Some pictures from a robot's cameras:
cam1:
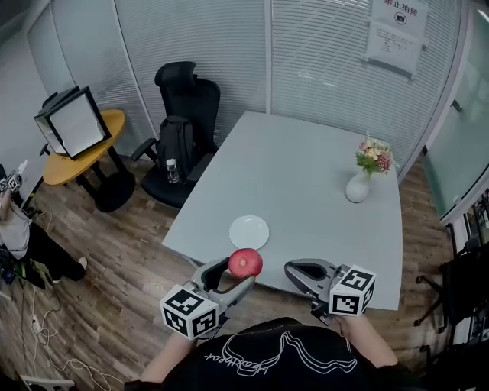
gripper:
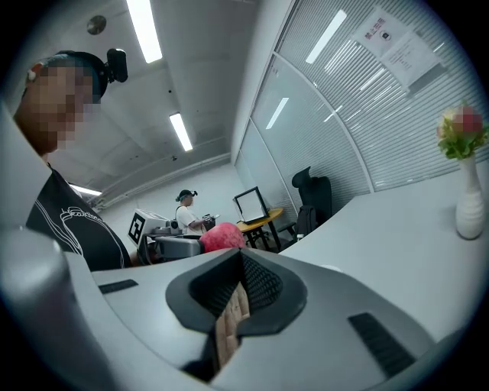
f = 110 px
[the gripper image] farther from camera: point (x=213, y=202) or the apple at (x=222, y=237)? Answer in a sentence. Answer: Point (x=213, y=202) is further away.
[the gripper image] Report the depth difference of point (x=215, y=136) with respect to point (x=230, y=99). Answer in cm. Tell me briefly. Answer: About 164 centimetres further away.
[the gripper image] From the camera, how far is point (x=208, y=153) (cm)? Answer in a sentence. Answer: It's 419 centimetres away.
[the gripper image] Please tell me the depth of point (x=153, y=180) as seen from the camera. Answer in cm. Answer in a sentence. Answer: Its depth is about 326 centimetres.
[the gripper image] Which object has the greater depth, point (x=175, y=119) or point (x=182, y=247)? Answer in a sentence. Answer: Point (x=175, y=119) is further away.
